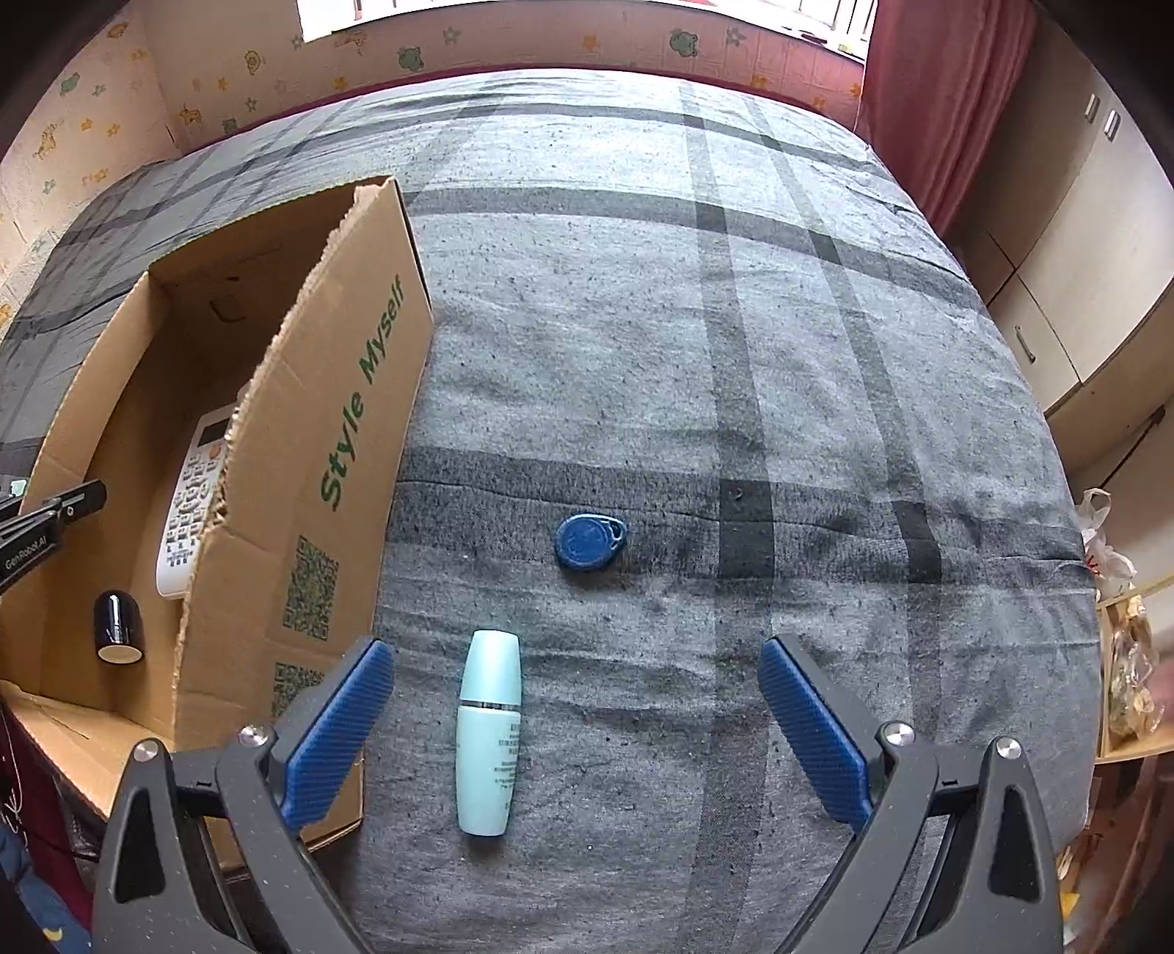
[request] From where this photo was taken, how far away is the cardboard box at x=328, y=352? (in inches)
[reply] 5.7
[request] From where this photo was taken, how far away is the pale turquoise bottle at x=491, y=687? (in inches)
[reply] 6.6
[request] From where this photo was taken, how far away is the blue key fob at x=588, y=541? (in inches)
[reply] 8.2
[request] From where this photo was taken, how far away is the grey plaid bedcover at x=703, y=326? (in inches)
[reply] 10.7
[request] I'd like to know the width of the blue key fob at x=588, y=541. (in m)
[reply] 0.032
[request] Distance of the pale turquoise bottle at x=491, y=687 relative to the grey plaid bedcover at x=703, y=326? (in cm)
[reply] 24.5
